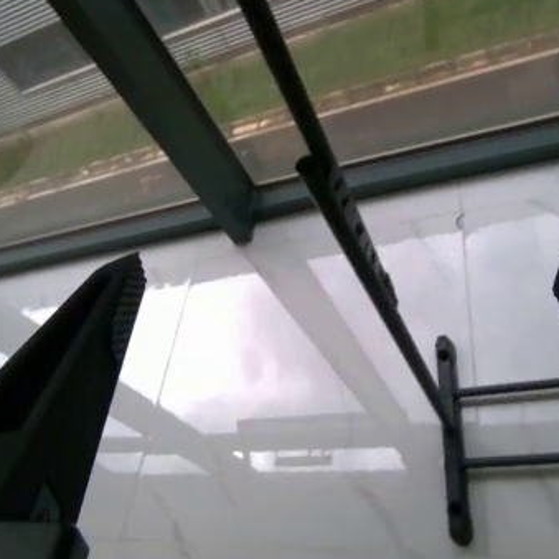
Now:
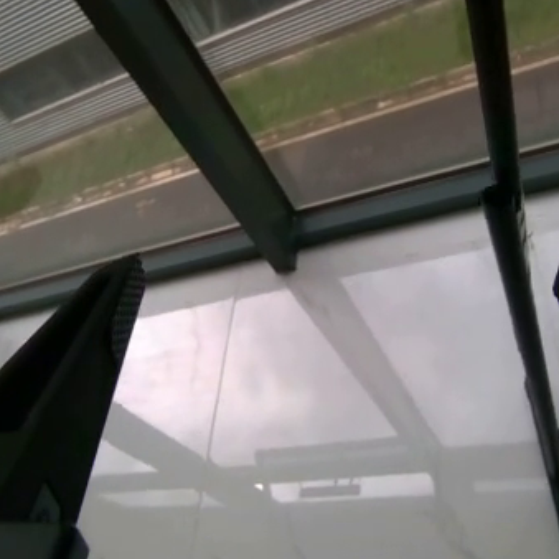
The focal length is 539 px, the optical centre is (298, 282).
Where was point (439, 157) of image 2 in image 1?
[383, 141]
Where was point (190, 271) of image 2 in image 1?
[158, 240]
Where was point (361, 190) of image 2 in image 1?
hidden
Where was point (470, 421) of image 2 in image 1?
[385, 381]
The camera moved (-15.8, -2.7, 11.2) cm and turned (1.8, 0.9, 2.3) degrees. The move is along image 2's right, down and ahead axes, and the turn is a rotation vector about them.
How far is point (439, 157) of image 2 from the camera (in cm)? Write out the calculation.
Match in image 1: (383, 141)
Lens distortion: small
With the camera's turn undone = (383, 141) rotated by (-1.8, -0.9, -2.3) degrees = (368, 156)
Parallax in x = 368 − 439 = -71 px
Pixels from centre = 368 − 298 = 70 px
Depth = (focal length × move right − pixels from centre × move ahead) ÷ parallax = (539 × (-15.8) − 70 × 11.2) ÷ (-71) = (-8516.2 − 784) ÷ (-71) = -9300.2 ÷ (-71) = 131.0 cm
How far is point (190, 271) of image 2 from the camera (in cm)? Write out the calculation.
Match in image 1: (158, 240)
Lens distortion: small
With the camera's turn undone = (158, 240) rotated by (-1.8, -0.9, -2.3) degrees = (148, 263)
Parallax in x = 148 − 190 = -42 px
Pixels from centre = 148 − 298 = -150 px
Depth = (focal length × move right − pixels from centre × move ahead) ÷ parallax = (539 × (-15.8) − (-150) × 11.2) ÷ (-42) = (-8516.2 − (-1680)) ÷ (-42) = -6836.2 ÷ (-42) = 162.8 cm
